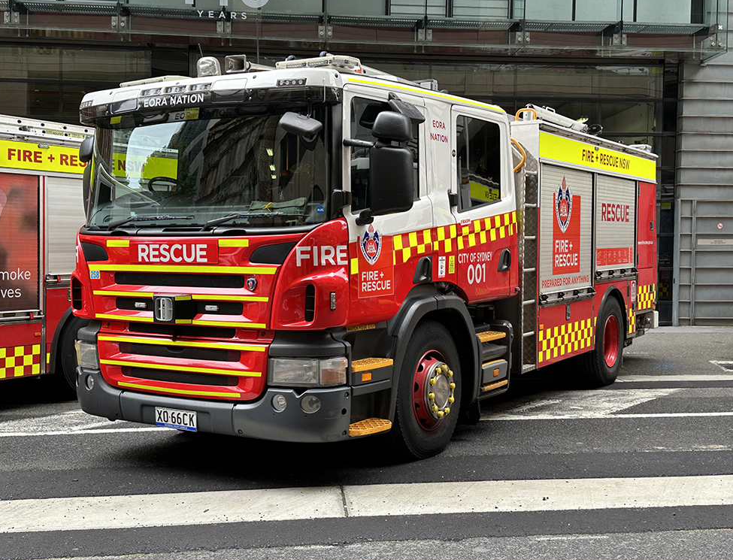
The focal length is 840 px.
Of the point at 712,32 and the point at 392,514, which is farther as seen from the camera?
the point at 712,32

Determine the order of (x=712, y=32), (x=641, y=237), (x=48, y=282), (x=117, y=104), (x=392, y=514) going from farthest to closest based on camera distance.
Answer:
(x=712, y=32), (x=641, y=237), (x=48, y=282), (x=117, y=104), (x=392, y=514)

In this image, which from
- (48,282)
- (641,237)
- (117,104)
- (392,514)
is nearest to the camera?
(392,514)

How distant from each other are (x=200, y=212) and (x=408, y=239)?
150 cm

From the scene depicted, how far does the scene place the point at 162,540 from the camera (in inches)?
186

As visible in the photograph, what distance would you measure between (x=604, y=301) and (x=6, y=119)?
677cm

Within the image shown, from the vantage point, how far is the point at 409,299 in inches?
244

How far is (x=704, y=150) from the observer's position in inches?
686

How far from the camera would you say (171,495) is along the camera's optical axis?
5.57m

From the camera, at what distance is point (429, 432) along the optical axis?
6.43m

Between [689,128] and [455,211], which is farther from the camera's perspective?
[689,128]

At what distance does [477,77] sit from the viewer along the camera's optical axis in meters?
17.1

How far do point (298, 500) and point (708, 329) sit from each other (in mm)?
13672

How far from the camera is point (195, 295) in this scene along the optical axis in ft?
18.6

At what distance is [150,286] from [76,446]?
1.92 m

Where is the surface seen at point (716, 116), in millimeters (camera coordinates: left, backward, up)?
(-7226, -17404, 3388)

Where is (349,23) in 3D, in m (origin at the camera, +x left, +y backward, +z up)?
(0.32, -16.34, 4.97)

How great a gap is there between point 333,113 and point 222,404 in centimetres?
207

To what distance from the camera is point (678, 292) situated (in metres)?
17.6

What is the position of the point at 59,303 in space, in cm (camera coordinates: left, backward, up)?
(308, -848, -23)

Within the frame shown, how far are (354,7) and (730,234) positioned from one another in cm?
904

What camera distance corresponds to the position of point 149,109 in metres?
6.03
